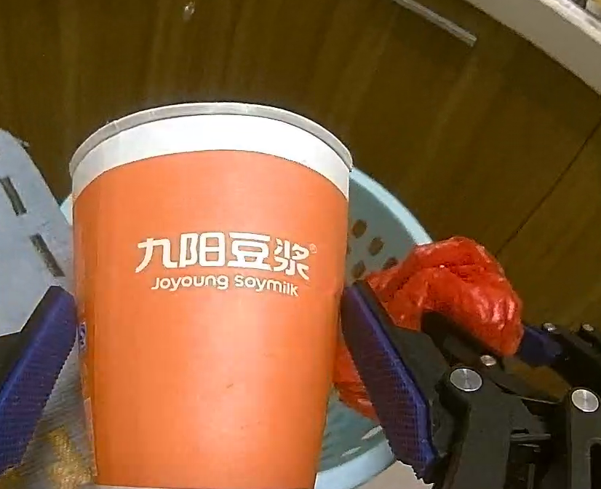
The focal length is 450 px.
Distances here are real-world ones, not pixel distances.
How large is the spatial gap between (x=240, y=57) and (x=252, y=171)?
0.639m

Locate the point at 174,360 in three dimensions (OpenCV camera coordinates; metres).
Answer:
(-0.026, 0.026, 0.093)

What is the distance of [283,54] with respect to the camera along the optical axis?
63.1cm

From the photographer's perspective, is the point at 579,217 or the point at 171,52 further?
the point at 171,52

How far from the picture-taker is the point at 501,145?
1.685ft

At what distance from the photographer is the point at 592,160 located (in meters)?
0.448

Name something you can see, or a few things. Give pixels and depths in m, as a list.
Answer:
- bag [451,286]: 0.201 m
- orange paper soymilk cup [211,307]: 0.097 m

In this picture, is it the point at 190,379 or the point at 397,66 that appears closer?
the point at 190,379

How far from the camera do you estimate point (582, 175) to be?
0.465m

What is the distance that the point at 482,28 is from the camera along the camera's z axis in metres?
0.445

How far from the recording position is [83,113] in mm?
510

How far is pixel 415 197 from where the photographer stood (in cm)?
63.3

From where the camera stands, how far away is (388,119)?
23.27 inches

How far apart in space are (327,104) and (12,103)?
0.433m

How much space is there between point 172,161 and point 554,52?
0.467 m

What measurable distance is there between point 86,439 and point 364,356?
98 millimetres

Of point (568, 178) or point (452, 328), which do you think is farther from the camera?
point (568, 178)

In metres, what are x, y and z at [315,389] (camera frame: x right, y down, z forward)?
(0.005, 0.036, 0.108)
